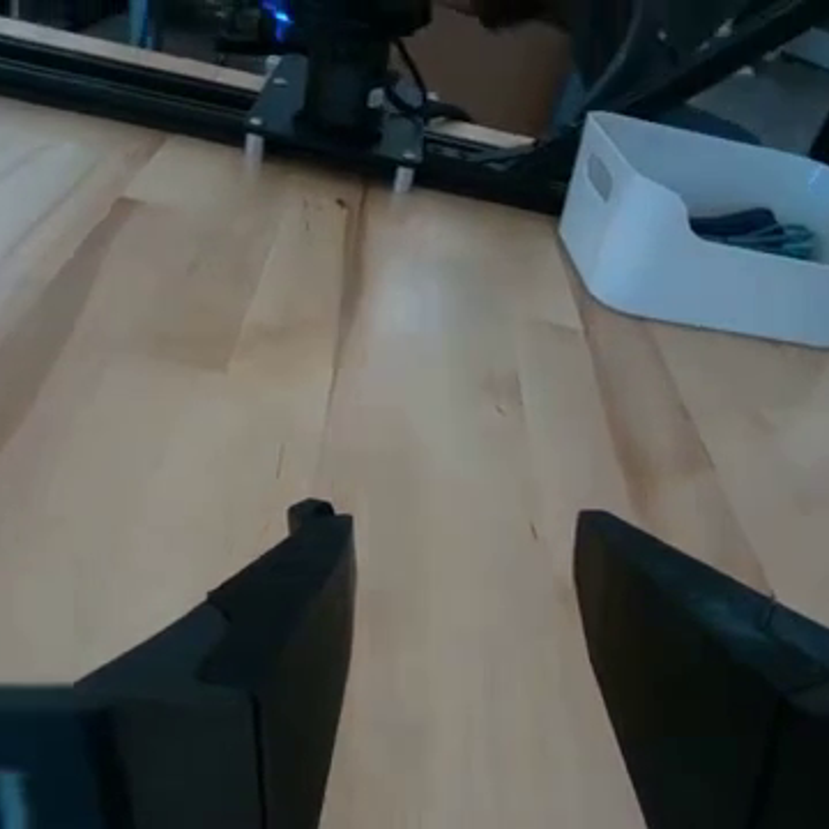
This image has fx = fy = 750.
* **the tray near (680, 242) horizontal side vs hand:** right
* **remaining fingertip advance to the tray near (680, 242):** 0.340 m
